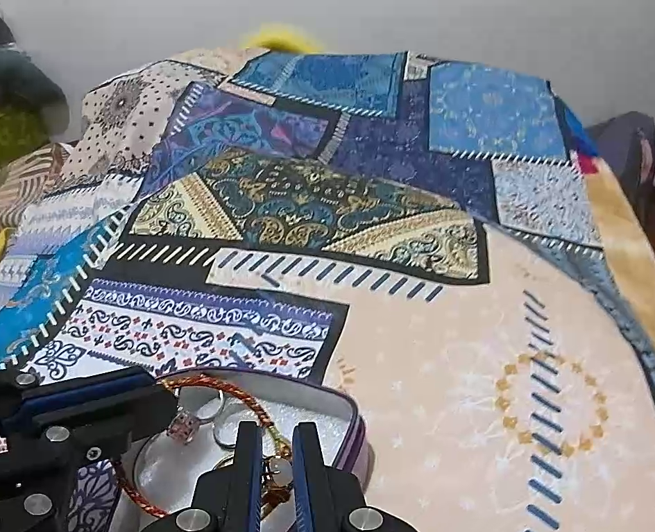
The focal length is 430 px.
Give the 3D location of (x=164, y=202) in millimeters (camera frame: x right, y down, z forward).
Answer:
(-115, -49, 293)

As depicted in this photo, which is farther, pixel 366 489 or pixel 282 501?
pixel 366 489

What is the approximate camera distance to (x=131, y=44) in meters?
1.264

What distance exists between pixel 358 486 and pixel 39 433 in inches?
3.46

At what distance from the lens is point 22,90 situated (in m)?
1.235

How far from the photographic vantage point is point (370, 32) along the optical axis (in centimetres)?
118.7

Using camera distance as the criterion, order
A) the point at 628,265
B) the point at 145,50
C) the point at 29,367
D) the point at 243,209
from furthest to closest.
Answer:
the point at 145,50 > the point at 628,265 > the point at 243,209 > the point at 29,367

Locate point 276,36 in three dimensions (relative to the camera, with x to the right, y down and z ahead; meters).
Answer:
(-0.135, -0.740, 1.228)

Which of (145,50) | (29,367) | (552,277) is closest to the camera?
(29,367)

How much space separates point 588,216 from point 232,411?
17.93 inches

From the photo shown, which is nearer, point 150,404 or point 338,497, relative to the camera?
point 338,497

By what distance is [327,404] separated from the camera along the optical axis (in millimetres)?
146

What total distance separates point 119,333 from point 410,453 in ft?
0.568

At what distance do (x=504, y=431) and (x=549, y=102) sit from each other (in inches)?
21.96

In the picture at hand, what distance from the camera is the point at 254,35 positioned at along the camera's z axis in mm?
1230

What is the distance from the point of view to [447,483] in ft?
0.451

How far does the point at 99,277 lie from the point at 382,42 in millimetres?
1226

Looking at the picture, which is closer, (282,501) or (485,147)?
(282,501)

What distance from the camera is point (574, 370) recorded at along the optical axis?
0.169 meters

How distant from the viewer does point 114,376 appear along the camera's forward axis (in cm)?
12.9

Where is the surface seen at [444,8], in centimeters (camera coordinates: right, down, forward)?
(37.2, -78.2, 109.4)

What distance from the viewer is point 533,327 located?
0.639 ft

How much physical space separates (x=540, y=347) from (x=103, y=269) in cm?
26.7
